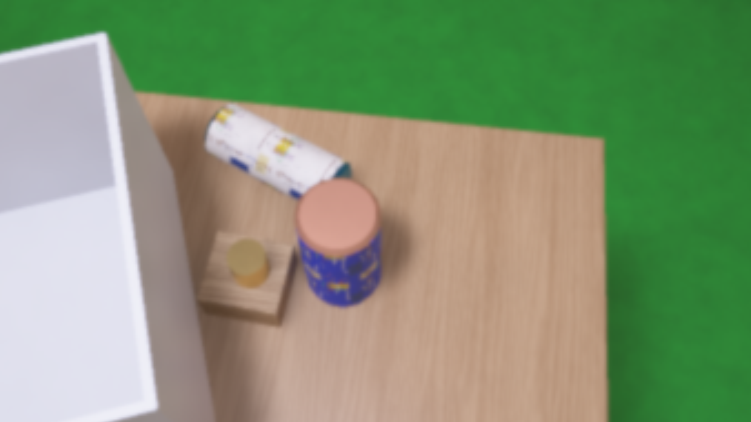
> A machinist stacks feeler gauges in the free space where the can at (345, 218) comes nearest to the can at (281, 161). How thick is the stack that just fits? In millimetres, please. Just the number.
20
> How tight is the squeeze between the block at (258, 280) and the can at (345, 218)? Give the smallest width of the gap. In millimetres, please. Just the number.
10
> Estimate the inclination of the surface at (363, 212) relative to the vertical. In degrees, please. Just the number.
88
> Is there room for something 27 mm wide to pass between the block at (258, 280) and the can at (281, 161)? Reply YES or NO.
YES
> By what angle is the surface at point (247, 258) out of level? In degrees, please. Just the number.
1
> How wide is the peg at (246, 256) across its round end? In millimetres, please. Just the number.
32
